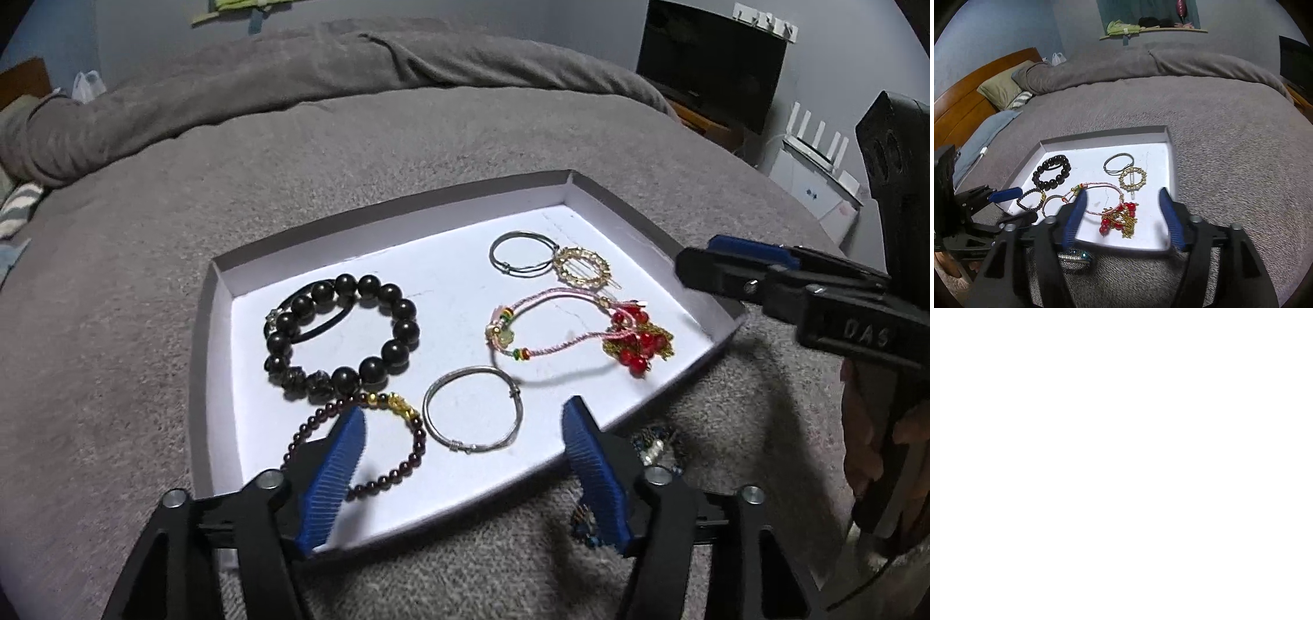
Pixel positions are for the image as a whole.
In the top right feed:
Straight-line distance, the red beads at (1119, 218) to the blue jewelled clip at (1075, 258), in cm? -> 7.3 cm
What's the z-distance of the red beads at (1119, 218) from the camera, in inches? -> 6.3 in
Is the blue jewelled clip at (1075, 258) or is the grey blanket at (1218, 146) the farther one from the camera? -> The grey blanket
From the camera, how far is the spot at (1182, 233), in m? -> 0.066 m
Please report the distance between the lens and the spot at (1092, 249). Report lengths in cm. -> 13.9 cm
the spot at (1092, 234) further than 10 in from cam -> No
